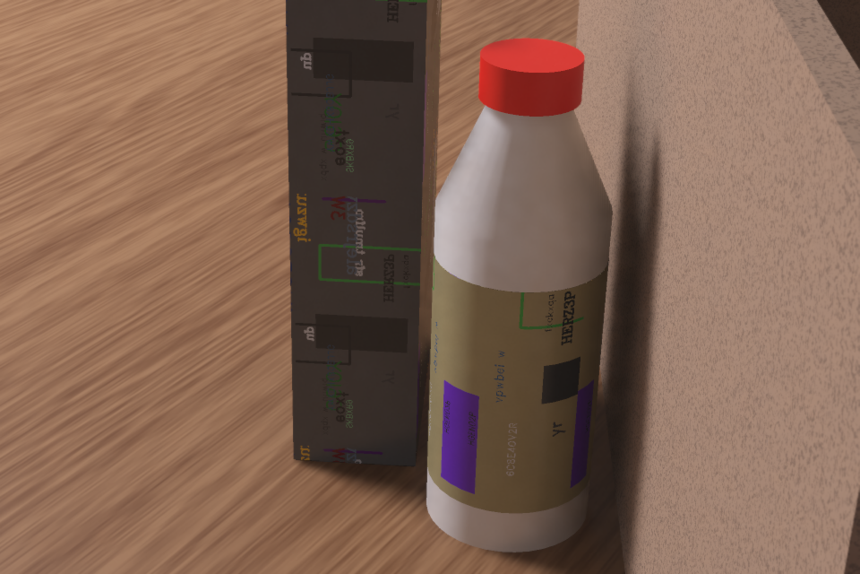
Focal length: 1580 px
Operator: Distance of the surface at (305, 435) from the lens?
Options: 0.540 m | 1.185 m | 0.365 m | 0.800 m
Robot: 0.540 m
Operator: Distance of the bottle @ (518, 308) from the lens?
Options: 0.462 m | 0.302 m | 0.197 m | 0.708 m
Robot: 0.462 m
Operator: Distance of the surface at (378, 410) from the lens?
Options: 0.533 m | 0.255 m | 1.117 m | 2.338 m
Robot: 0.533 m
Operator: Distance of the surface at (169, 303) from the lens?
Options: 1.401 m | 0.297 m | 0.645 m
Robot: 0.645 m
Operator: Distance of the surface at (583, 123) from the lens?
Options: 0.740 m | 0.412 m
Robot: 0.740 m
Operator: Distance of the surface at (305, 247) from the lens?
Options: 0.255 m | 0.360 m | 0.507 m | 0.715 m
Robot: 0.507 m
